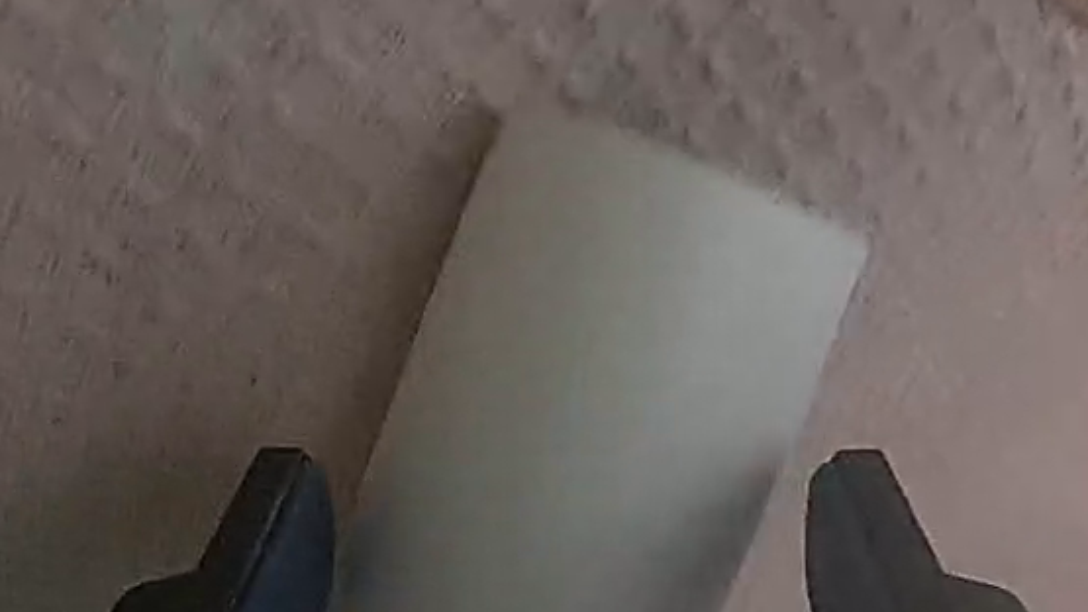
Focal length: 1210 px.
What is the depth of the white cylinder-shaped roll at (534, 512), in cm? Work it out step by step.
Physical size ≈ 4.0 cm
Edges: (376, 449), (728, 589)
Apparent size = √((728 − 376)² + (589 − 449)²) = 379 px
Depth = focal length × physical size ÷ apparent size = 1210 × 4.0 ÷ 379 = 12.8 cm
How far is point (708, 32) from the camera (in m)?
0.137
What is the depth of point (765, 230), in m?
0.121
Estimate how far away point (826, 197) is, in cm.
16.4
